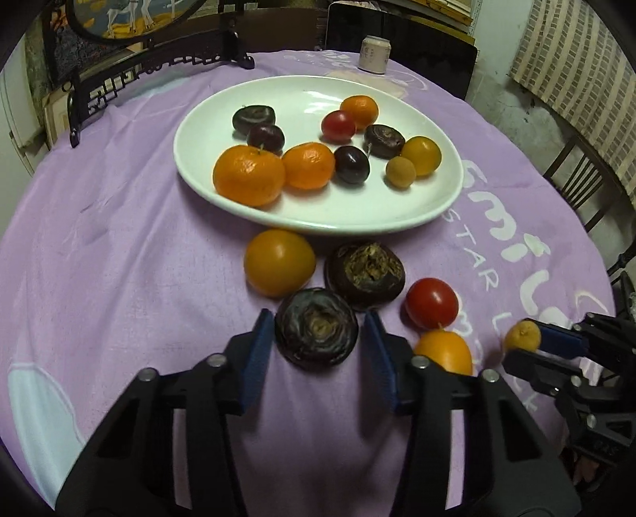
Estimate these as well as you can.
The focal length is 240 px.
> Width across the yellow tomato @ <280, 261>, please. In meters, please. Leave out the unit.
0.036
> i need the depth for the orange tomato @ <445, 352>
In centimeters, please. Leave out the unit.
9.7
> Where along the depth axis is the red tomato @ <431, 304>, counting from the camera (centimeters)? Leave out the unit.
11.6
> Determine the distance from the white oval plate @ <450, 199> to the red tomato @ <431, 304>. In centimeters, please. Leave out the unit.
7.6
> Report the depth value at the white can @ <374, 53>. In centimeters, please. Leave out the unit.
38.4
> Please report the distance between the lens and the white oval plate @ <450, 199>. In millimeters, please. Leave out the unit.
146
